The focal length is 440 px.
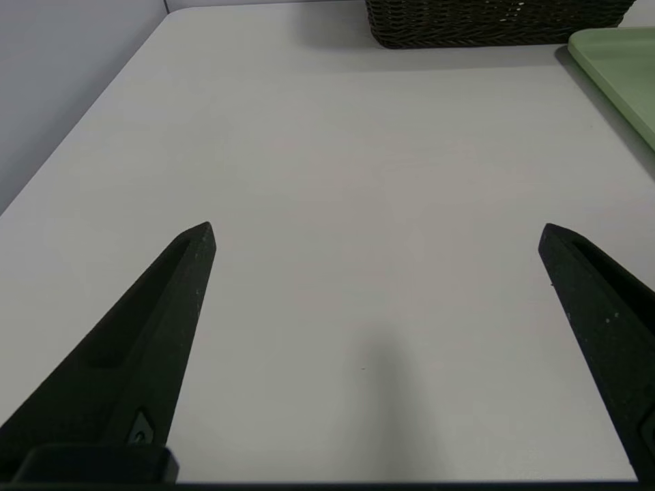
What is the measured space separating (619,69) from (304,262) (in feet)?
1.110

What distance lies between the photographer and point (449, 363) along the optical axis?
192mm

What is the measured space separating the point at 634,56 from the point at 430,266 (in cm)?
32.8

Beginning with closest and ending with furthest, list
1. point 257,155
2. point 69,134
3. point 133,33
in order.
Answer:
point 257,155, point 69,134, point 133,33

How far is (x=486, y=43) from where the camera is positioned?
16.85 inches

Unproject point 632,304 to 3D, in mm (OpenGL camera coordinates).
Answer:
(64, -12, -89)

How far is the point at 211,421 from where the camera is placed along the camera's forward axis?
0.181m

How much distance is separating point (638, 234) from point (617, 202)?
0.093ft

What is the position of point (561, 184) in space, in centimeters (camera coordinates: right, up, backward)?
(14.9, 3.9, -27.3)

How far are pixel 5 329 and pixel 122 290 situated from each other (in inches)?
2.25

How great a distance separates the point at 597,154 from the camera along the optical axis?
0.965 feet

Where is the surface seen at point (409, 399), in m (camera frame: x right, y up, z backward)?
(0.034, -0.064, -0.181)

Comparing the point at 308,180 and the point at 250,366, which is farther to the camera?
the point at 308,180

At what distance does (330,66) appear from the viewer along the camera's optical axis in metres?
0.419

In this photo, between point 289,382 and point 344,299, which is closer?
point 289,382

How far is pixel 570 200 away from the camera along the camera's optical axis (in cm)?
26.2

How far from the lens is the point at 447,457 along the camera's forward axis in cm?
16.4

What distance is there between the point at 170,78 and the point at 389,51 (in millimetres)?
214

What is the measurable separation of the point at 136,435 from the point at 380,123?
304 mm

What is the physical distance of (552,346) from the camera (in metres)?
0.194

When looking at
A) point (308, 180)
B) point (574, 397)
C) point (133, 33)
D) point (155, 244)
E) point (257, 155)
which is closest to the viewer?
point (574, 397)

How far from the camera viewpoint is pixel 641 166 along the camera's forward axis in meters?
0.281

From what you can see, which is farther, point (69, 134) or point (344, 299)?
point (69, 134)
